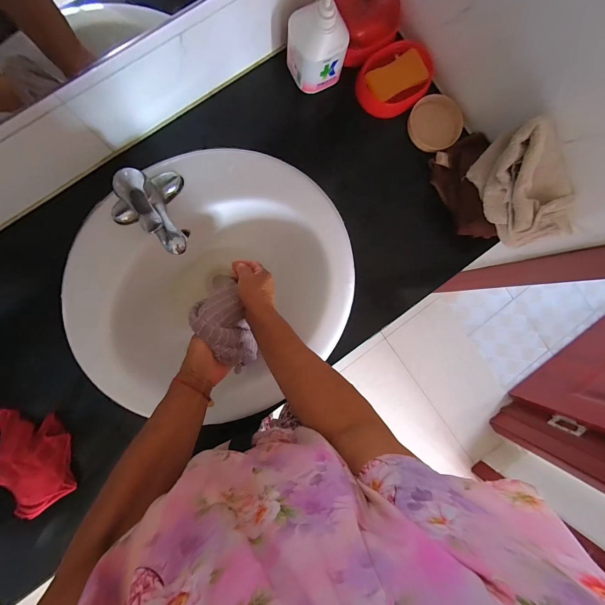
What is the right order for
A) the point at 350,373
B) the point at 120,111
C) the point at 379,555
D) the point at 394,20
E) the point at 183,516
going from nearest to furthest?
the point at 379,555, the point at 183,516, the point at 120,111, the point at 394,20, the point at 350,373

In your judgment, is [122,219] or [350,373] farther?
[350,373]

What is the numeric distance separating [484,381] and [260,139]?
1471 mm

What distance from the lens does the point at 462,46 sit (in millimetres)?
509

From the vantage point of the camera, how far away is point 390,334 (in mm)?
1379

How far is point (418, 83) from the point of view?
531 mm

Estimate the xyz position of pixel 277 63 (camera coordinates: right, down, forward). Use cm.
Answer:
(-4.6, -44.2, 54.4)

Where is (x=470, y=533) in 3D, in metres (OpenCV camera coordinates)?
(0.114, 0.157, 0.200)

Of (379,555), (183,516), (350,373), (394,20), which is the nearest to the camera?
(379,555)

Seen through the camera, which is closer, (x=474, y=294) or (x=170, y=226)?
(x=170, y=226)

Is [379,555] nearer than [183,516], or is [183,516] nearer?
[379,555]

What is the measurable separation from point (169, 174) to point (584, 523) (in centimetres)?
167.9

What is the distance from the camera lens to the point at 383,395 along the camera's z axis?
1424 mm

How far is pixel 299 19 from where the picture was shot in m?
0.433

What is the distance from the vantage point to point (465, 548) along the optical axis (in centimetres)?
19.1

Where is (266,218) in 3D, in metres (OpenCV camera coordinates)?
(-0.066, -0.155, 0.543)

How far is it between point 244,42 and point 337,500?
0.643 m

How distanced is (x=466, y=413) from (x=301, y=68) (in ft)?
4.968

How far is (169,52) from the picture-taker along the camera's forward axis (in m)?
0.409

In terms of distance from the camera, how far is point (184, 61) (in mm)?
434

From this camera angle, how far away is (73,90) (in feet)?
1.227

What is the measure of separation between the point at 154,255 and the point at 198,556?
0.433 metres

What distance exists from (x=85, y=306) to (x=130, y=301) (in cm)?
6.8
